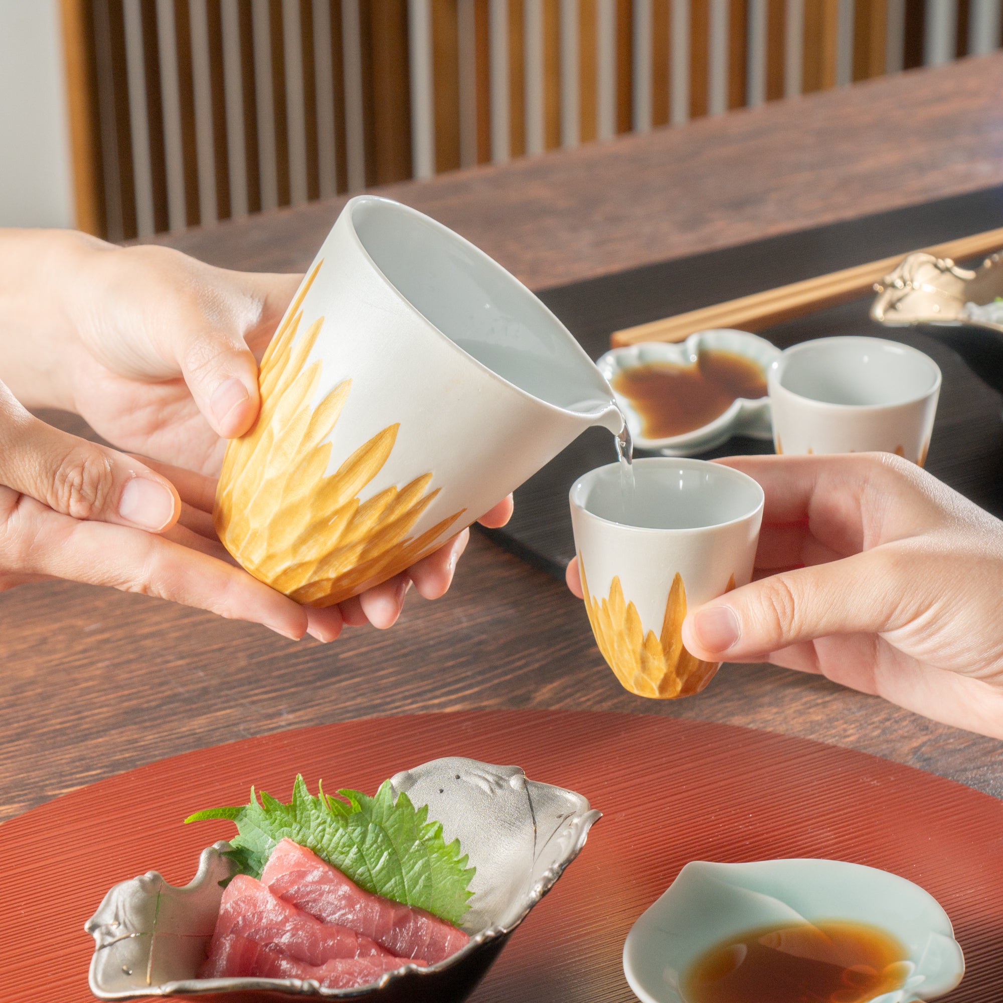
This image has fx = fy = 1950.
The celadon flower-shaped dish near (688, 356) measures 6.2 centimetres across.
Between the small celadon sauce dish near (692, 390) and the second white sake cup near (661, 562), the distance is 23.5 centimetres.
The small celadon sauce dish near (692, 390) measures 5.7 centimetres across.
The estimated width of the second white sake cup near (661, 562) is 4.8 centimetres.
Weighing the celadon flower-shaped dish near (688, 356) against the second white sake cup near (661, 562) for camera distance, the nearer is the second white sake cup.
